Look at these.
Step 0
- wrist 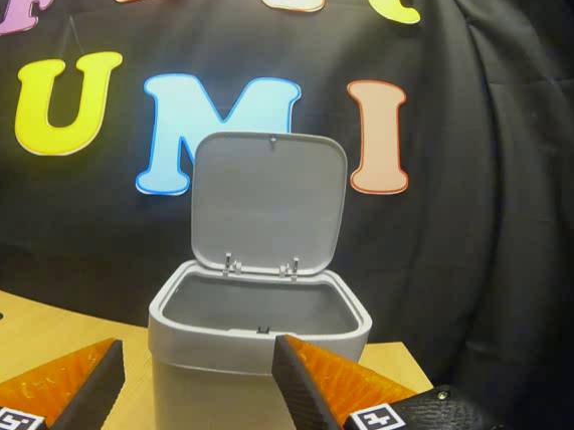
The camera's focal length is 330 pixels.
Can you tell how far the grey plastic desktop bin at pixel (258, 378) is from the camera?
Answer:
23.3 cm
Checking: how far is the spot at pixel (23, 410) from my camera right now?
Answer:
5.3 cm
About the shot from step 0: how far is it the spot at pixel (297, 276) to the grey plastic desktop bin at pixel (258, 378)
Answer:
19.3 cm
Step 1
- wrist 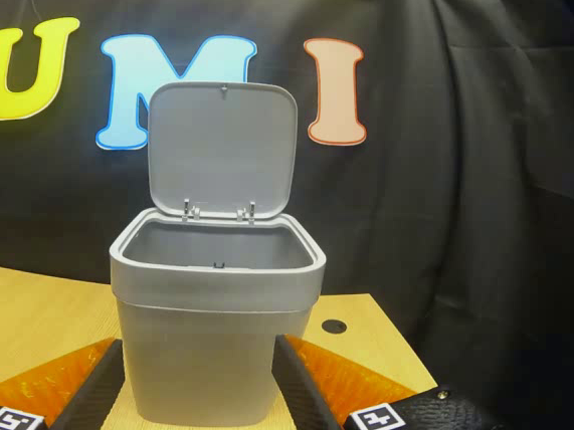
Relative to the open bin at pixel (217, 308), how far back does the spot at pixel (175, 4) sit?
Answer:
30.2 cm
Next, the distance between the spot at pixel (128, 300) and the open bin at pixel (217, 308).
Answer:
7.7 cm
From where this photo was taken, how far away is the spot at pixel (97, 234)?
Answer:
63.1 cm
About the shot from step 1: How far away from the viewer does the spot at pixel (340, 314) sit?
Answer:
73.3 cm
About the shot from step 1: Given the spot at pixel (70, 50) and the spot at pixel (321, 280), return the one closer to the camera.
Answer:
the spot at pixel (321, 280)
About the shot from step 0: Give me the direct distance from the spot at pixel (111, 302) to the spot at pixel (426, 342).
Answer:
84.2 cm
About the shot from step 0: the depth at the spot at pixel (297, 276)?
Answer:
41.4 cm
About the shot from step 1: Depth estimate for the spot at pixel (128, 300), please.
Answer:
24.0 cm
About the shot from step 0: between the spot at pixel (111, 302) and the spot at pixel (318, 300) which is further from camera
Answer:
the spot at pixel (111, 302)
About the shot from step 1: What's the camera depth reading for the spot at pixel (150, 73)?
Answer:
57.7 cm
